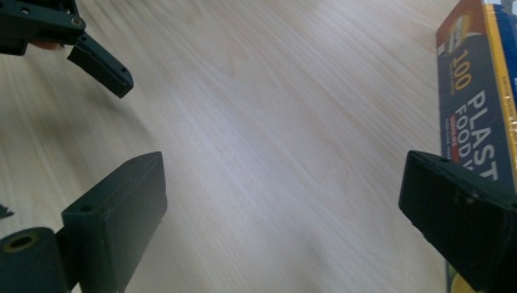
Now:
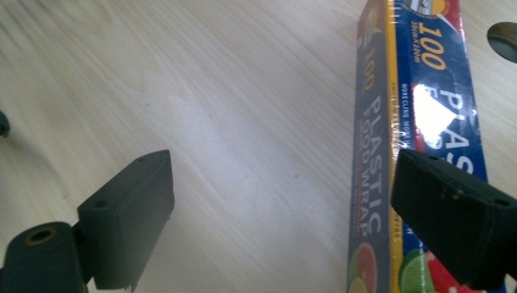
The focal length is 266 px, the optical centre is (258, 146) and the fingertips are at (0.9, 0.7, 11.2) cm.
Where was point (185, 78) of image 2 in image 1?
[272, 68]
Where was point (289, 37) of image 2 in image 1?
[369, 40]
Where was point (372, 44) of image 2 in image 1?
[464, 47]
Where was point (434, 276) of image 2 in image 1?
out of view
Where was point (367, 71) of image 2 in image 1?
[458, 72]
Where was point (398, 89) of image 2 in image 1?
[509, 82]
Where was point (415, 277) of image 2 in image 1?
out of view
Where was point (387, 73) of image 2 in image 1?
[494, 69]
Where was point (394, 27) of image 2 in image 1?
[497, 29]
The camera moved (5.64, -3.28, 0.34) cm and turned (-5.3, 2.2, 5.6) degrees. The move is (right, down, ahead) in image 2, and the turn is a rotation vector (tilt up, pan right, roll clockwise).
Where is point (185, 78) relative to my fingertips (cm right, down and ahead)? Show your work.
Match in image 1: (272, 68)
Lens distortion: small
Corrected for the turn = (272, 68) rotated by (5.3, -2.2, -5.6) degrees = (253, 40)
Shift in x = 253 − 185 = 68 px
Pixels from centre = 253 − 258 = -5 px
Depth = (focal length × move right − pixels from centre × move ahead) / shift = (266 × 5.64 − (-5) × 0.34) / 68 = (1500.24 − (-1.7)) / 68 = 1501.94 / 68 = 22.1 cm
Right of the camera = (x − centre x) × depth / focal length = (185 − 258) × 22.1 / 266 = -6.1 cm
Down from the camera = (y − centre y) × depth / focal length = (78 − 146) × 22.1 / 266 = -5.6 cm
From the fingertips = (right, down, depth) − fingertips = (-6.1, -5.6, 22.1) − (0.9, 0.7, 11.2) = (-7.0, -6.3, 10.9) cm
Between the fingers? no
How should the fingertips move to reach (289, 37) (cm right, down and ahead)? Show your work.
Match in image 1: (369, 40)
Lens distortion: small
Corrected for the turn = (369, 40) rotated by (5.3, -2.2, -5.6) degrees = (349, 2)
Shift in x = 349 − 289 = 60 px
Pixels from centre = 349 − 258 = 91 px
Depth = (focal length × move right − pixels from centre × move ahead) / shift = (266 × 5.64 − 91 × 0.34) / 60 = (1500.24 − 30.94) / 60 = 1469.3 / 60 = 24.5 cm
Right of the camera = (x − centre x) × depth / focal length = (289 − 258) × 24.5 / 266 = 2.9 cm
Down from the camera = (y − centre y) × depth / focal length = (37 − 146) × 24.5 / 266 = -10.0 cm
From the fingertips = (right, down, depth) − fingertips = (2.9, -10.0, 24.5) − (0.9, 0.7, 11.2) = (2.0, -10.7, 13.3) cm
Between the fingers? no
